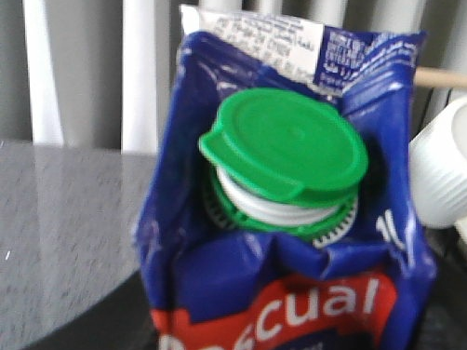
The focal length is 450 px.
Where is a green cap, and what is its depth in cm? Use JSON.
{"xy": [282, 142], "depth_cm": 8.0}
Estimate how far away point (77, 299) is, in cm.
34.3
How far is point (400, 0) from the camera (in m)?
0.494
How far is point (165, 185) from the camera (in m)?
0.072
